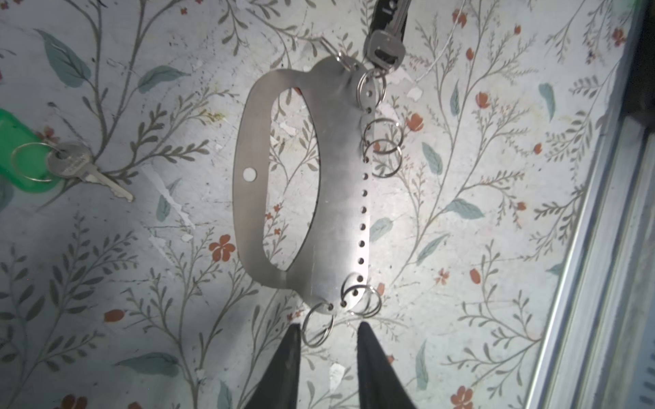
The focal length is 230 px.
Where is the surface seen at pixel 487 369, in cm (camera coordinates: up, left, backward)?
(-10.9, -11.3, -16.2)

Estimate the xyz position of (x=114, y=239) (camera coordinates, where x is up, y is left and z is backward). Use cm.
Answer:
(-1.7, 11.4, -12.3)

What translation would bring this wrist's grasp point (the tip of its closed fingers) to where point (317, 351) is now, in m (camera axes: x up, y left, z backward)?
(-0.033, 0.006, -0.047)

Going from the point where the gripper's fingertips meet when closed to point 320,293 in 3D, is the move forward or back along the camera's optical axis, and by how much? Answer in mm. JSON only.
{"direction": "forward", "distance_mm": 48}

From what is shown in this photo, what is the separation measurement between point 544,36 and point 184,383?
33.2 centimetres

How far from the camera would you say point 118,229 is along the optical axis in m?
0.123

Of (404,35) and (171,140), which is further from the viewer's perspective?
(404,35)

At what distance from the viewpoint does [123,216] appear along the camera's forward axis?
0.407 feet

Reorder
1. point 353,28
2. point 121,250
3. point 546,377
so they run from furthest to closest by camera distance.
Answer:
point 546,377 → point 353,28 → point 121,250

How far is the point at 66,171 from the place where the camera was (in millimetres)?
119

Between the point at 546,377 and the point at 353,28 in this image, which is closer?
the point at 353,28

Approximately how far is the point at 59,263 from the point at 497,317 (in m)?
0.269

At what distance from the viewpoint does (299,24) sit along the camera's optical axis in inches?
5.66

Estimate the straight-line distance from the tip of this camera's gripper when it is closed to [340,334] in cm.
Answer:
5.6

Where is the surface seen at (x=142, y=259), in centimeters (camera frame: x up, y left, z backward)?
(-2.8, 10.1, -12.5)

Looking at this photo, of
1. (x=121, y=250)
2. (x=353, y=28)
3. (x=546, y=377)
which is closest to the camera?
(x=121, y=250)

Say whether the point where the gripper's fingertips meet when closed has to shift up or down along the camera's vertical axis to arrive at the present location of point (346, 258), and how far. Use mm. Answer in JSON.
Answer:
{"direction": "up", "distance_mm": 19}

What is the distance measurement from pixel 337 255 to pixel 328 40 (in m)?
0.128

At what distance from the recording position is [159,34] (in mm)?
129

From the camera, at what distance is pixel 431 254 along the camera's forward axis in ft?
0.512

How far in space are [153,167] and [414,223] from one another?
16.1 cm

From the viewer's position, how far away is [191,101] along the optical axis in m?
0.132

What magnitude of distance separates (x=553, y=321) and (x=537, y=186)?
9.7cm

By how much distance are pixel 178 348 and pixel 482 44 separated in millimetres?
272

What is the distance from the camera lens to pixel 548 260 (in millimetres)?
174

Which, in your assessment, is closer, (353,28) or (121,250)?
(121,250)

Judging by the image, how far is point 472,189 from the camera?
0.163 m
